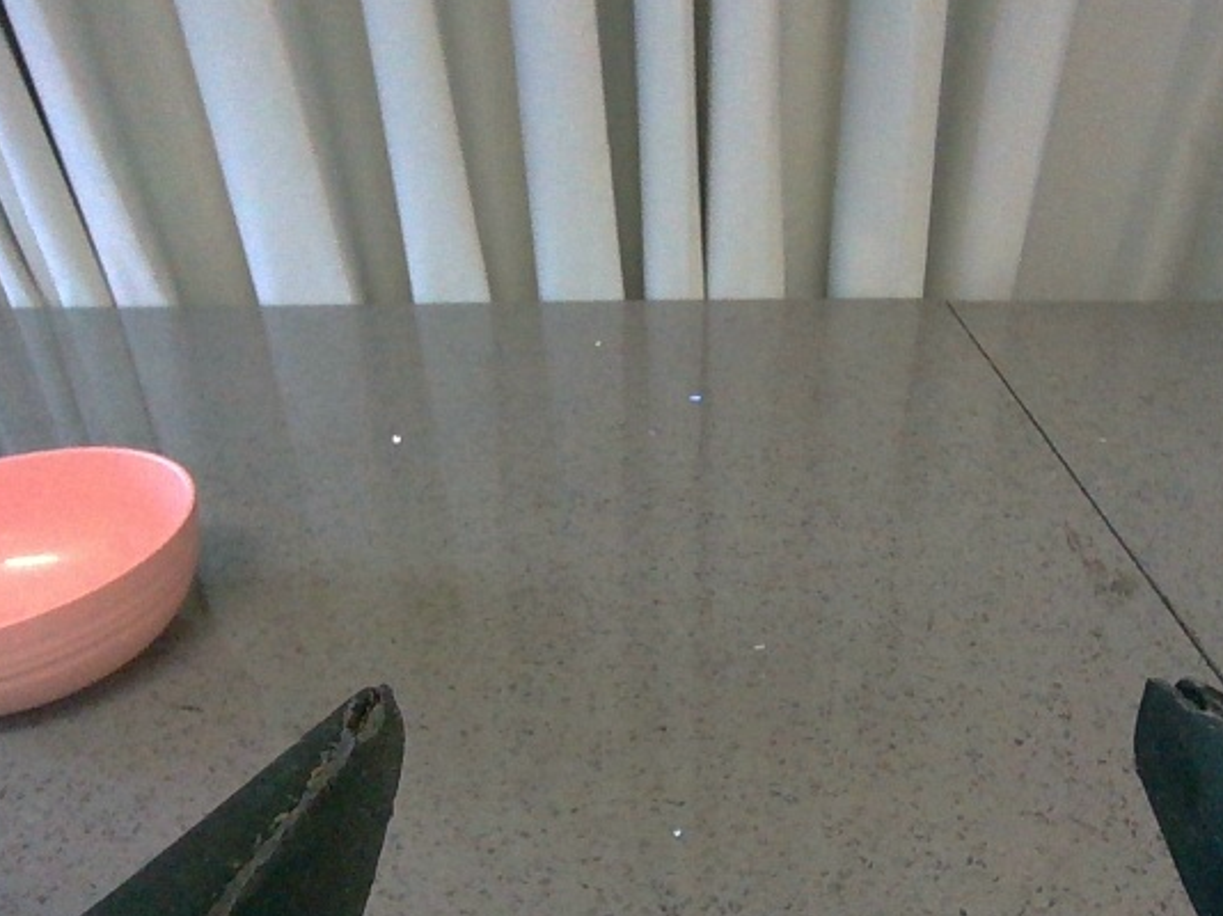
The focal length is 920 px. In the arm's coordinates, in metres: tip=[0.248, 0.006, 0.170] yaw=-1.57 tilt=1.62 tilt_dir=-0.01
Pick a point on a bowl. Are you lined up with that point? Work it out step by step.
Bowl: pixel (49, 571)
Going straight down, the gripper lands: below the picture
Offset right in the picture ≈ -0.267 m
Offset up in the picture ≈ 0.239 m
Picture right, in the arm's axes = (cos(yaw), sin(yaw)) = (cos(-1.57), sin(-1.57)) = (0.001, -1.000)
Picture up, in the arm's axes = (-sin(yaw), cos(yaw)) = (1.000, 0.001)
Move = offset right · picture right + offset up · picture up = -0.267 · (0.001, -1.000) + 0.239 · (1.000, 0.001) = (0.239, 0.267) m
New position = tip + move = (0.248, 0.006) + (0.239, 0.267) = (0.487, 0.273) m
Length of the move = √(0.239² + 0.267²) = 0.358 m
Lined up (within 0.02 m)? 0.358 ≥ 0.02, so no
